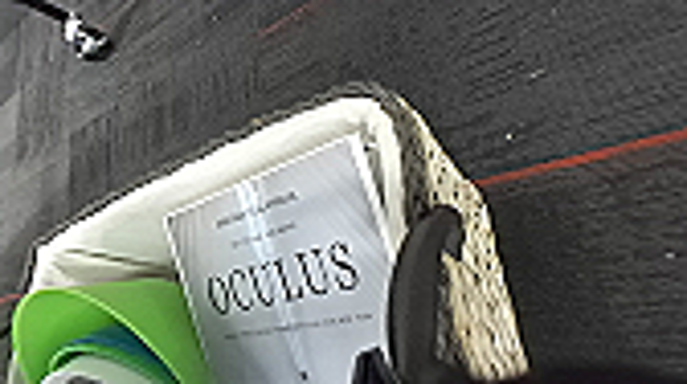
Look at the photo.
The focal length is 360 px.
What's the 3D distance the point at (x=668, y=116) to the point at (x=186, y=116)?

65.4 cm.

I'm trying to tell which is farther from the camera, the point at (x=75, y=202) or the point at (x=513, y=83).

The point at (x=75, y=202).

Please verify whether the lens is less than 30 cm from the point at (x=186, y=116). Answer yes or no.

No.

Could you check if the point at (x=582, y=283) is closer to the camera than 80 cm? Answer yes or no.

Yes.

Can you tell how far the point at (x=648, y=292) is from the camera?

28.3 cm.

